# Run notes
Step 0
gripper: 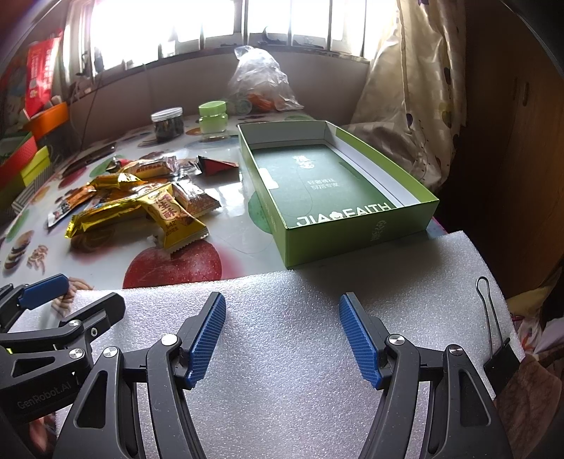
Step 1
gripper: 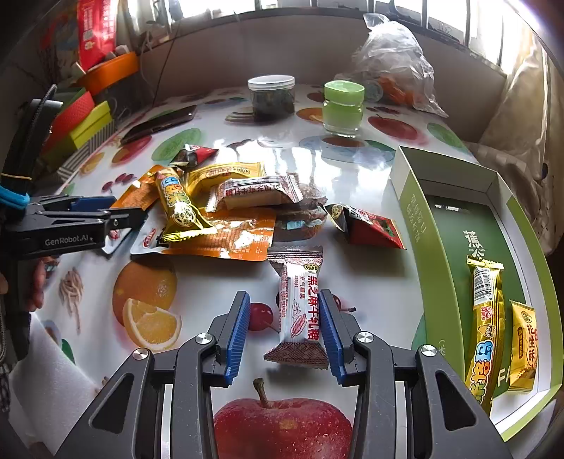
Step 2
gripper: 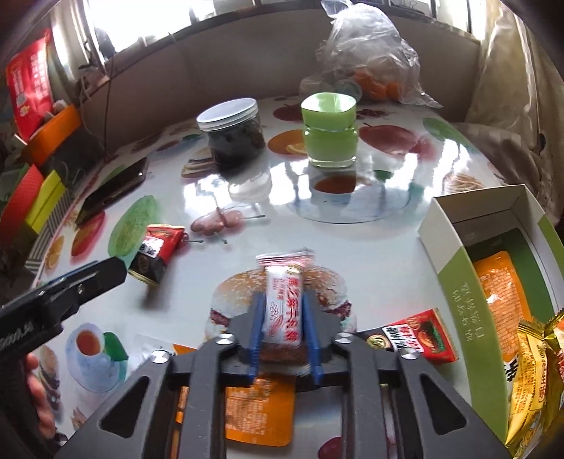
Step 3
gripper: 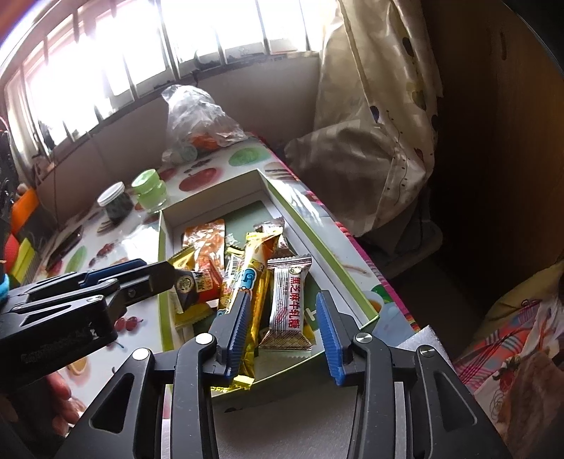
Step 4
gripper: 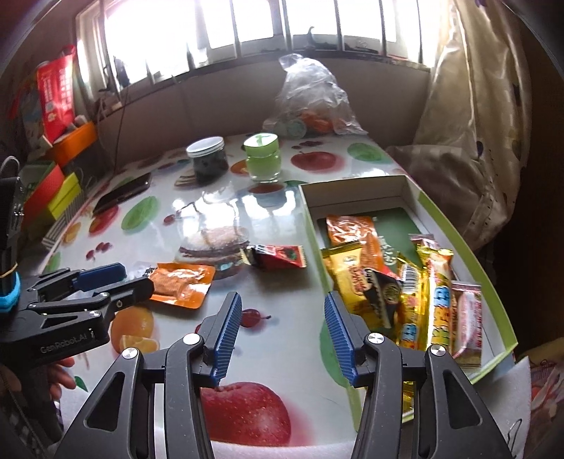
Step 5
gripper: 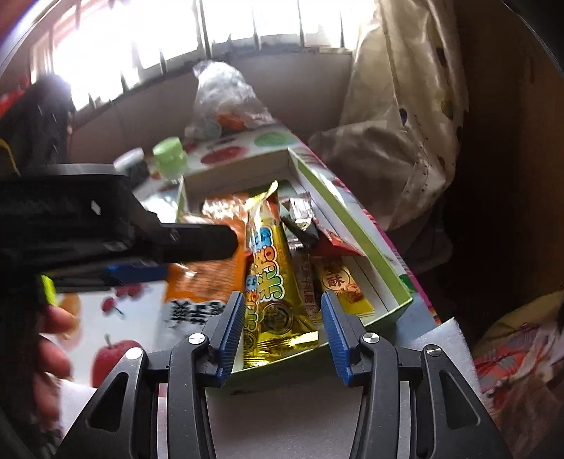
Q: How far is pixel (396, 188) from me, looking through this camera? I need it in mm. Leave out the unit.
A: 481
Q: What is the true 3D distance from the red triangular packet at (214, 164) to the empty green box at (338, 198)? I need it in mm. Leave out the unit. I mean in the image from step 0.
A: 148
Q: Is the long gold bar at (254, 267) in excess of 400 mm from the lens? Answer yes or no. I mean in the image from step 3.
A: No.
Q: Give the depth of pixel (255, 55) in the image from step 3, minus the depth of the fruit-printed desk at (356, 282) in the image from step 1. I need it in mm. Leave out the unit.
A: 350
